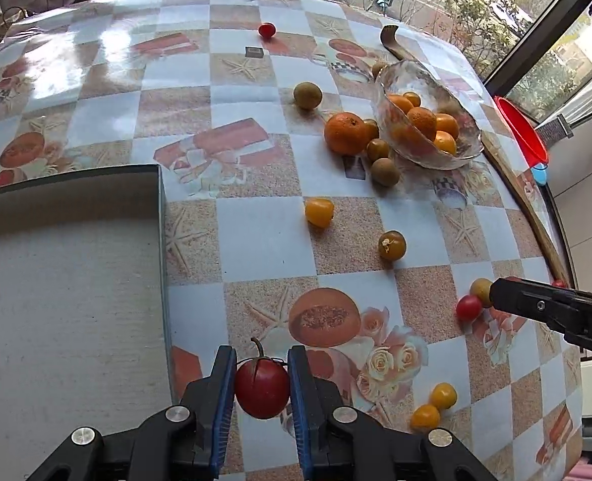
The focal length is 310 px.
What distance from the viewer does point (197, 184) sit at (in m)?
0.222

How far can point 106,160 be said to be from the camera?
0.210 metres

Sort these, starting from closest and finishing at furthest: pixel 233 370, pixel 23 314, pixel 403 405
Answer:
pixel 233 370 → pixel 23 314 → pixel 403 405

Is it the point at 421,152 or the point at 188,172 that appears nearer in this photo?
the point at 188,172

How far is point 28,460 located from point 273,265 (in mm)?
228

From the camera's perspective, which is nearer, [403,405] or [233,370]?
[233,370]

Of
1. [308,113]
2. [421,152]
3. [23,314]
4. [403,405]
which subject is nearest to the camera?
[23,314]

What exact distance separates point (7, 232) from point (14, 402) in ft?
0.422

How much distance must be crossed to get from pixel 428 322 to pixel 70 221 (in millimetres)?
286

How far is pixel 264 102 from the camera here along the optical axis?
10.73 inches

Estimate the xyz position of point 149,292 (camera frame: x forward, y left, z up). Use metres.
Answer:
(0.181, 0.093, -0.032)

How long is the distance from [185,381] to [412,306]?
17.6 cm

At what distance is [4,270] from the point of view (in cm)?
15.2

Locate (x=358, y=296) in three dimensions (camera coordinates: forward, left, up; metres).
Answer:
(0.222, -0.046, -0.040)

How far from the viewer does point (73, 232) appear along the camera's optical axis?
179 mm

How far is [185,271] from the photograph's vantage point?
0.642 ft

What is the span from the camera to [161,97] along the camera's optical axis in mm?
247

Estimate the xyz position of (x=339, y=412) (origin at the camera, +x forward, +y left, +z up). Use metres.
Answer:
(0.076, -0.013, -0.047)

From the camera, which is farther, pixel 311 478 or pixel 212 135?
pixel 212 135

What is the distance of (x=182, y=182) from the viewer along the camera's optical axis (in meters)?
0.220

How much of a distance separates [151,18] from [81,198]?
285 mm

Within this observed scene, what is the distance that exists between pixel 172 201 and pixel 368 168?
0.558ft

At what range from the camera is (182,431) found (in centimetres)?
6.6
